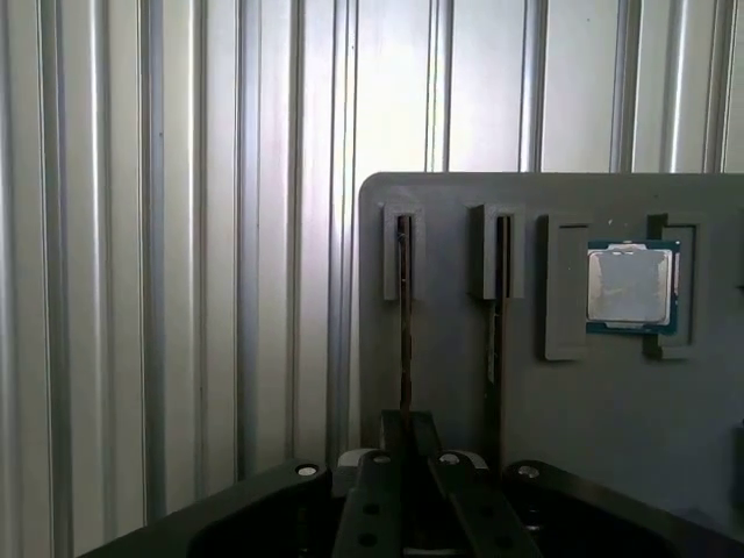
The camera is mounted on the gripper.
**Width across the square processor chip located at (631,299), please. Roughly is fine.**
approximately 33 mm

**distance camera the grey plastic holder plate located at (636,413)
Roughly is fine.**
approximately 193 mm

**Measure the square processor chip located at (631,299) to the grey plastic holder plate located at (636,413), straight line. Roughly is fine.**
approximately 51 mm

